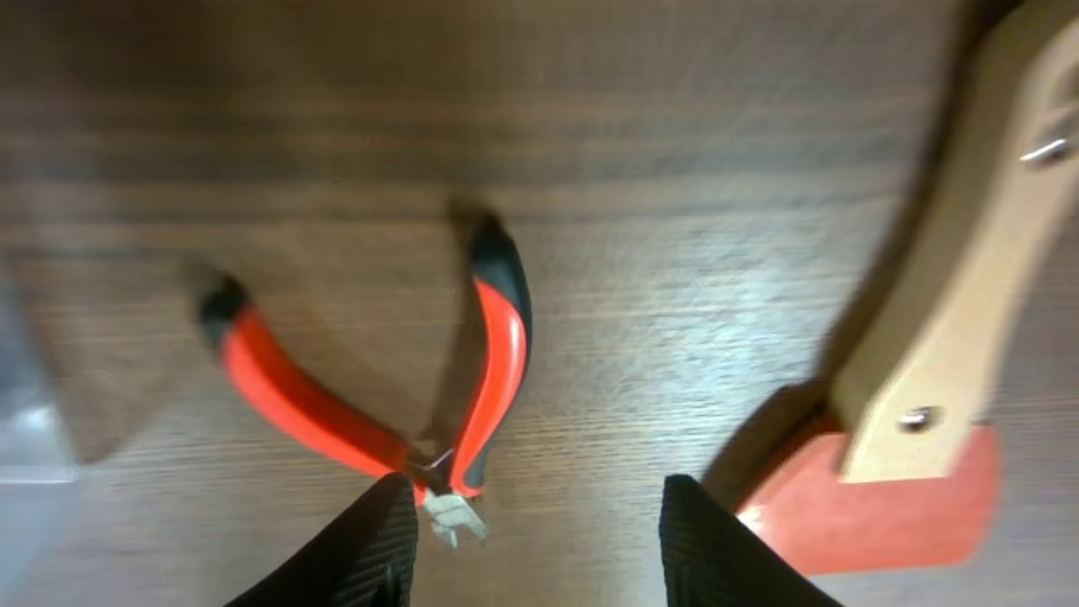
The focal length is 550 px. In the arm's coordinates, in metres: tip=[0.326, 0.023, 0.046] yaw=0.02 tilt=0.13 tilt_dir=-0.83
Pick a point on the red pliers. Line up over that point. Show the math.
Red pliers: at (300, 407)
Spot straight below the gripper: (518, 348)
Offset right in the image ≈ -0.058 m
Offset up in the image ≈ -0.018 m
Image right, in the arm's axes = (cos(yaw), sin(yaw)) = (cos(0.02), sin(0.02)) = (1.000, 0.020)
Image up, in the arm's axes = (-sin(yaw), cos(yaw)) = (-0.020, 1.000)
Move = offset right × image right + offset up × image up = -0.058 × (1.000, 0.020) + (-0.018) × (-0.020, 1.000) = (-0.058, -0.019) m
New position = tip + move = (0.326, 0.023) + (-0.058, -0.019) = (0.268, 0.004) m
Length of the move = √((-0.058)² + (-0.019)²) = 0.061 m
Lined up already (within 0.02 m)? 0.061 ≥ 0.02, so no
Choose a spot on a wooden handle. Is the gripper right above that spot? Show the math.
Wooden handle: at (916, 380)
Spot straight below the gripper: (518, 348)
Offset right in the image ≈ 0.104 m
Offset up in the image ≈ -0.012 m
Image right, in the arm's axes = (cos(yaw), sin(yaw)) = (cos(0.02), sin(0.02)) = (1.000, 0.020)
Image up, in the arm's axes = (-sin(yaw), cos(yaw)) = (-0.020, 1.000)
Move = offset right × image right + offset up × image up = 0.104 × (1.000, 0.020) + (-0.012) × (-0.020, 1.000) = (0.104, -0.010) m
New position = tip + move = (0.326, 0.023) + (0.104, -0.010) = (0.430, 0.013) m
Length of the move = √(0.104² + (-0.010)²) = 0.104 m
Lined up (within 0.02 m)? 0.104 ≥ 0.02, so no
